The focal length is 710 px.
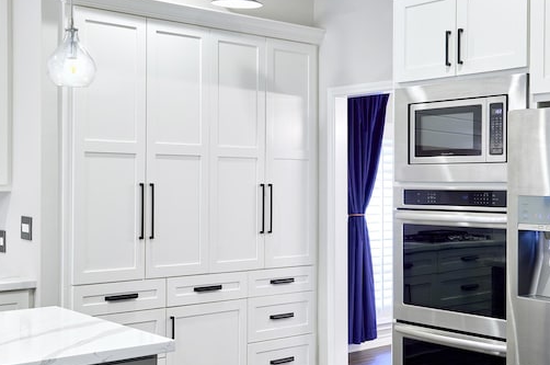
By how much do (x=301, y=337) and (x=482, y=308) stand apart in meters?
1.79

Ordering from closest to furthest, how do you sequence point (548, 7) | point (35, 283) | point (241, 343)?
1. point (548, 7)
2. point (35, 283)
3. point (241, 343)

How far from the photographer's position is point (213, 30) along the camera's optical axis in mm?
4277

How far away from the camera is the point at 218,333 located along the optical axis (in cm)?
427

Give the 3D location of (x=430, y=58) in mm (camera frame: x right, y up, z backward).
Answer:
(756, 604, -3441)

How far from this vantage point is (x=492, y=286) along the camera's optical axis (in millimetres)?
3122

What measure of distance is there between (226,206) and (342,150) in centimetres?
95

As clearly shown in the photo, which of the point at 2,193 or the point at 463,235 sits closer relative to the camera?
the point at 463,235

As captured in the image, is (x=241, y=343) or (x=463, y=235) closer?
(x=463, y=235)

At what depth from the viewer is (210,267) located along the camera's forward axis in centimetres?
424

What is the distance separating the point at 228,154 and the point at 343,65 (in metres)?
1.01

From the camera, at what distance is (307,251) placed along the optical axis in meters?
4.77

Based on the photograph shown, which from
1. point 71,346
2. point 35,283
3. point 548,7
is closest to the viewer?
point 71,346

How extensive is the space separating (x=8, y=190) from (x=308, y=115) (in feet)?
6.48

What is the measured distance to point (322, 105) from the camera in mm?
4813

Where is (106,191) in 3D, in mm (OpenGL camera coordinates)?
(-910, -47, -3817)

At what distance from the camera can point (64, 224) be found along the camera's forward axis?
146 inches

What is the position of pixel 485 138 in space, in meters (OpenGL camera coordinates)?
(0.95, 0.20, -3.17)

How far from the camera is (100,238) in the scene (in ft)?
12.5

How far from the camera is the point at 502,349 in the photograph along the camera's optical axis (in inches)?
121

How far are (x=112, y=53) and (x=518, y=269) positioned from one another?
2358 millimetres

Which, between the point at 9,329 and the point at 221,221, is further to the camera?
the point at 221,221

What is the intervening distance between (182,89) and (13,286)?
1.43 meters
